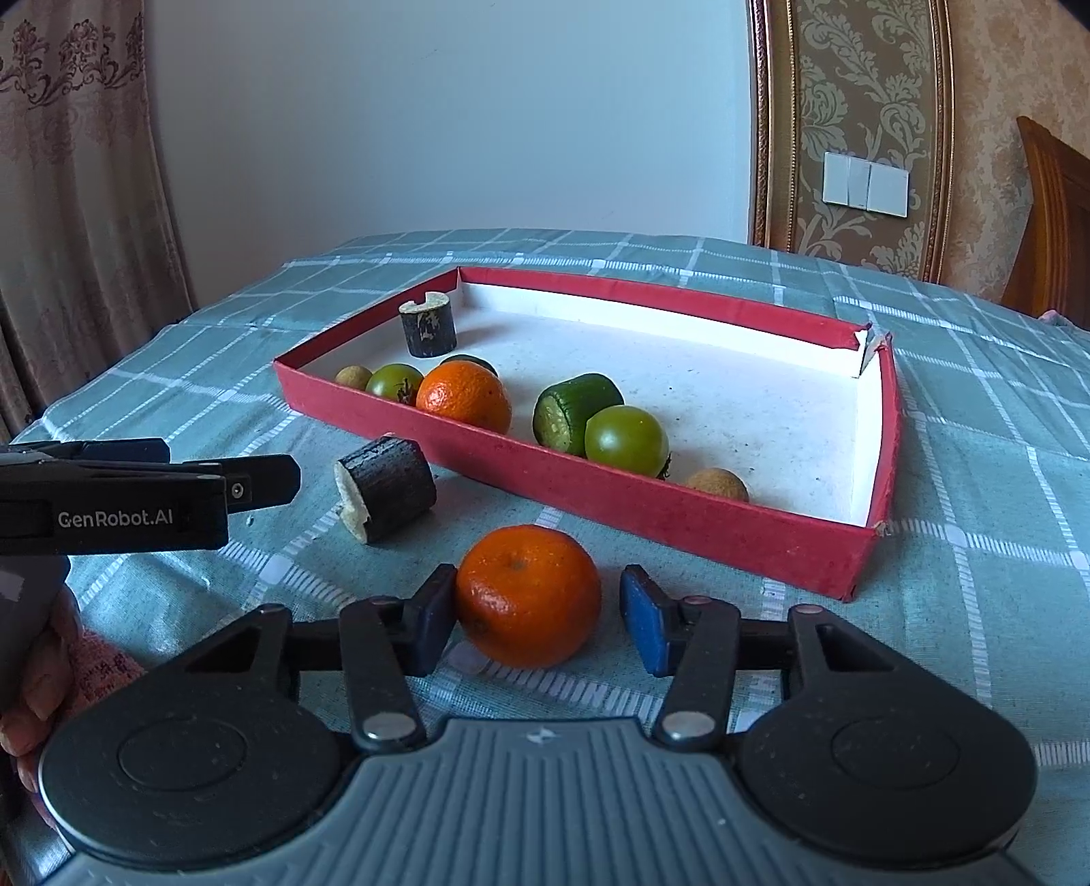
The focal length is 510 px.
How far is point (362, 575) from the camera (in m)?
0.183
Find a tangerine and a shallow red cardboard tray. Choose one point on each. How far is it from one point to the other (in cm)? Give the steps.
Tangerine: at (528, 585), depth ≈ 13.5 cm
Shallow red cardboard tray: at (796, 548), depth ≈ 15.2 cm
Difference in the image plane ≈ 8.8 cm
Depth difference = 15.2 - 13.5 = 1.7 cm
Distance = √(difference in the image plane² + depth difference²) = √(8.8² + 1.7²) = 9.0 cm
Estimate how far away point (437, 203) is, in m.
0.858
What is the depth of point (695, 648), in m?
0.076
